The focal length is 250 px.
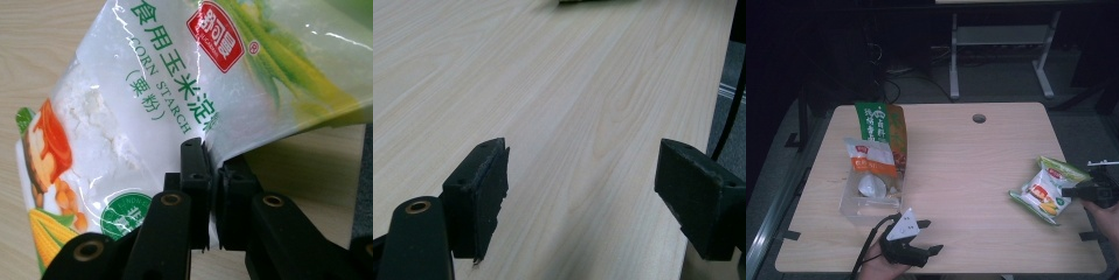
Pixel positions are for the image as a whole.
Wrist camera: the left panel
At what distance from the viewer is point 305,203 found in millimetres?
121

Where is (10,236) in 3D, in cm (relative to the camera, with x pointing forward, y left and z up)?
(18.2, 12.9, -7.0)

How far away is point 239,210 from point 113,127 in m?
0.081

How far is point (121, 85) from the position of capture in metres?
0.130

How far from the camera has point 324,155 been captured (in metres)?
0.122

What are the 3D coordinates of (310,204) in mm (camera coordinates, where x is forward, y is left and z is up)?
(120, -58, -30)

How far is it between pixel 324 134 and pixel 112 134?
0.105 metres

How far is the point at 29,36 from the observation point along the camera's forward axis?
23.1cm

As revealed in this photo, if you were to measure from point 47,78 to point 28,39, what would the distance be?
56mm

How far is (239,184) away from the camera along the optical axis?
0.240ft

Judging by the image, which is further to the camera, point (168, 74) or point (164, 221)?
point (168, 74)

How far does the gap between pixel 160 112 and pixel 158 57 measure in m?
0.025

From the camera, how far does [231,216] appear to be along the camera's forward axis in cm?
7.5

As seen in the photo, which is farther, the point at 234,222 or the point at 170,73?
the point at 170,73

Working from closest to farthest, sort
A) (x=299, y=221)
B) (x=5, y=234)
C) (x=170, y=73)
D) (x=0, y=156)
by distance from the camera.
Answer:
(x=299, y=221)
(x=170, y=73)
(x=5, y=234)
(x=0, y=156)

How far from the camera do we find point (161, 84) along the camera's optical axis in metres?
0.112

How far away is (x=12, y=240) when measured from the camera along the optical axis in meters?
0.180
